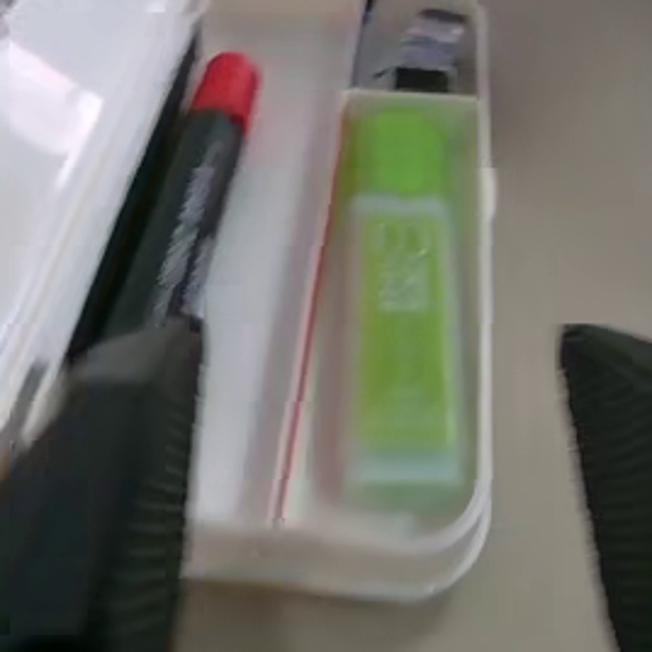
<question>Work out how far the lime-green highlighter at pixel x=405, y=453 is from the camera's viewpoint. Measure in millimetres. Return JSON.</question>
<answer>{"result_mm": 175}</answer>
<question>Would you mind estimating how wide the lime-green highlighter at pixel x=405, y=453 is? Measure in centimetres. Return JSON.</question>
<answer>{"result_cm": 2.3}</answer>
